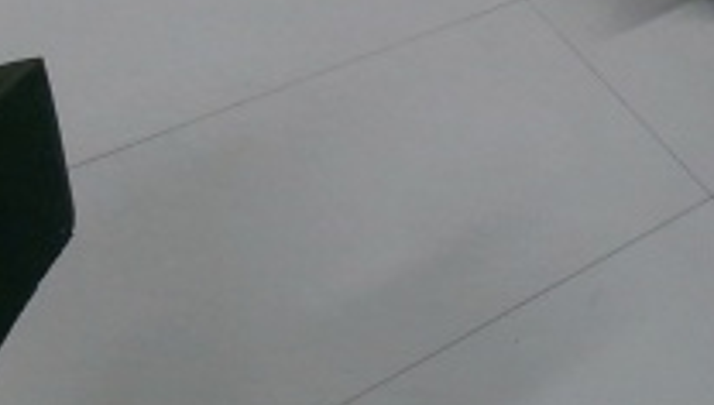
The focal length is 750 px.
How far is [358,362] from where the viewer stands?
0.180m

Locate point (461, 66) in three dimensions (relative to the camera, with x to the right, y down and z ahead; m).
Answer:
(0.034, -0.043, 0.234)

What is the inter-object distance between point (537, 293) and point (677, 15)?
12.5 centimetres

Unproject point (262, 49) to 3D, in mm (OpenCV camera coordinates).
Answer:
(-30, -48, 232)

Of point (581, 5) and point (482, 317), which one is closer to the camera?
point (482, 317)

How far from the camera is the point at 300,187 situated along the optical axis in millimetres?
206

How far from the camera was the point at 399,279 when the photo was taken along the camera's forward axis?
193 mm

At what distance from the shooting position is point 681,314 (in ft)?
0.632

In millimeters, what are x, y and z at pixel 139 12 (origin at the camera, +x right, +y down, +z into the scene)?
(-70, -62, 237)

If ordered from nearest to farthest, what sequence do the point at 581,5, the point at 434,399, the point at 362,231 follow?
the point at 434,399, the point at 362,231, the point at 581,5

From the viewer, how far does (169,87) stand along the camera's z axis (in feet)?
0.726

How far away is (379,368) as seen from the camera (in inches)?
7.09

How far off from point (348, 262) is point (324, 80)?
0.206 ft

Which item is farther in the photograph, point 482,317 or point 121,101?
point 121,101

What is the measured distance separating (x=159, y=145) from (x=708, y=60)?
0.179m

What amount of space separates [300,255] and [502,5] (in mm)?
118

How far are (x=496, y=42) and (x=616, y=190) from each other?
0.063 m

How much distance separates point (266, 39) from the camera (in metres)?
0.234

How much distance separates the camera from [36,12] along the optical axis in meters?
0.234

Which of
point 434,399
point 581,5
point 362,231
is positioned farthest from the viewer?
point 581,5

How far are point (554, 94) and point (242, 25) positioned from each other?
0.334 ft

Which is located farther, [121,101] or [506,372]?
[121,101]

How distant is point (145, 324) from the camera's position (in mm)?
182
